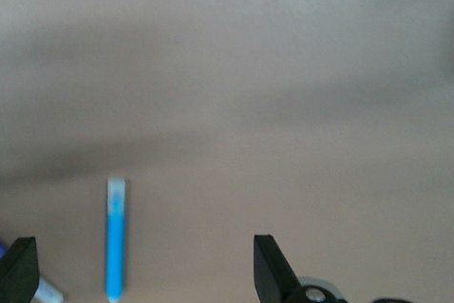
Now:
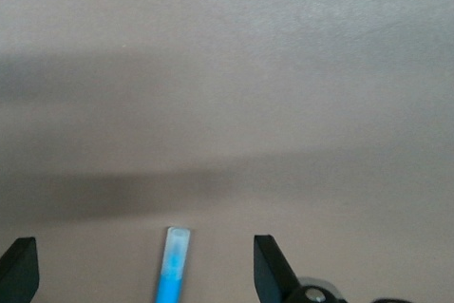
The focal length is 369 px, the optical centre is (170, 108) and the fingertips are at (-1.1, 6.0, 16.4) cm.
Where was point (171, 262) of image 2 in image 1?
[113, 205]
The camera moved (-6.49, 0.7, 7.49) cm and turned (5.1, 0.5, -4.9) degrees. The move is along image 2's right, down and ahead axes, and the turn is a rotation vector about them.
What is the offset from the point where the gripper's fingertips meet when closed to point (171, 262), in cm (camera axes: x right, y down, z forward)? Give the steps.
Match in image 1: (113, 205)
Lens distortion: small
Without the rotation = (113, 205) rotated by (-5.1, -0.5, 4.9) degrees = (98, 236)
Disparity in x = 98 - 171 = -73 px
Pixels from centre = 98 - 170 = -72 px
Depth = (focal length · move right - pixels from centre · move ahead) / disparity = (369 · (-6.49) - (-72) · 7.49) / (-73) = (-2394.81 - (-539.28)) / (-73) = -1855.53 / (-73) = 25.4 cm
Right of the camera = (x - centre x) · depth / focal length = (171 - 170) · 25.4 / 369 = 0.1 cm
Down from the camera = (y - centre y) · depth / focal length = (262 - 108) · 25.4 / 369 = 10.6 cm
Offset = (right, down, depth) - fingertips = (0.1, 10.6, 25.4) - (-1.1, 6.0, 16.4) = (1.2, 4.6, 9.0) cm
Would the fingertips close on that exact spot? no
